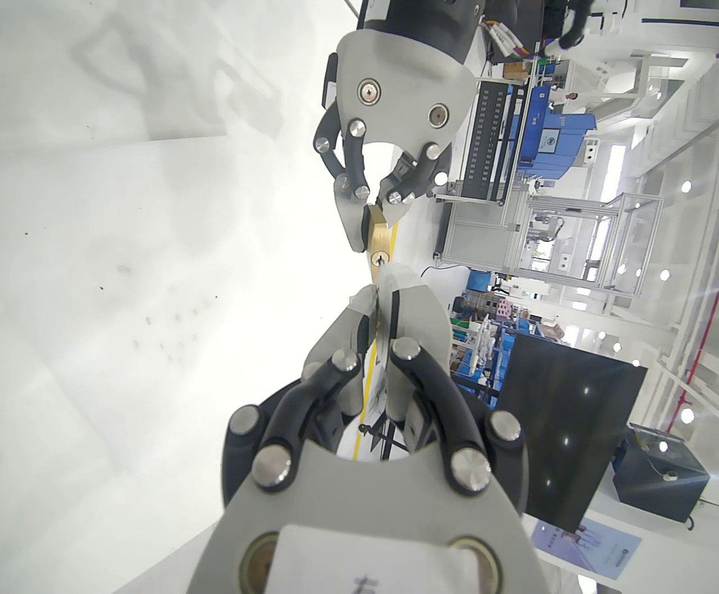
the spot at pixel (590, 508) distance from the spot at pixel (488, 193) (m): 3.08
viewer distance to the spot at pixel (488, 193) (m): 2.48
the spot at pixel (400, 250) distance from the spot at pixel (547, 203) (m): 1.63
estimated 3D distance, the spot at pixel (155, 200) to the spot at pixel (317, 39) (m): 0.27
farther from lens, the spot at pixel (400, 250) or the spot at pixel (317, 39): spot at pixel (400, 250)
